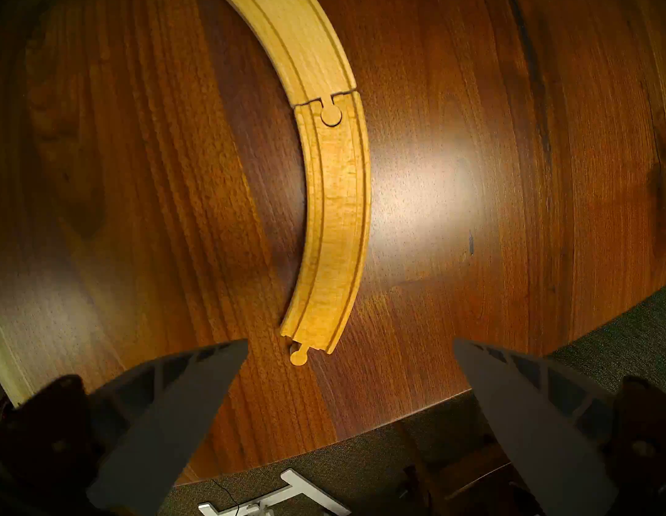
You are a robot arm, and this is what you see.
What is the depth value of the spot at [146, 307]? (Unit: cm) Answer in a sentence.
From the look of it, the spot at [146, 307] is 19.2 cm from the camera.
Depth of the spot at [564, 183] from the viewer? (Unit: cm) Answer in a sentence.
The spot at [564, 183] has a depth from the camera of 21.6 cm.
Please tell me the depth of the spot at [223, 209] as seen from the camera. (Unit: cm) Answer in a sentence.
The range from the camera to the spot at [223, 209] is 18.5 cm.
How much distance separates the camera from the spot at [546, 313]? (Unit: cm) Answer in a sentence.
The spot at [546, 313] lies at roughly 24.4 cm from the camera.
Camera-to-spot at [313, 89] range? (Unit: cm) Answer in a sentence.
The z-distance from the camera to the spot at [313, 89] is 16.6 cm.
How far is the spot at [313, 89] to the spot at [146, 307]? (Unit: cm) Answer in a sentence.
A string stretched from the spot at [313, 89] to the spot at [146, 307] would measure 17.3 cm.
What's the depth of the spot at [565, 326] in this frame? (Unit: cm) Answer in a sentence.
The spot at [565, 326] is at a depth of 25.2 cm.
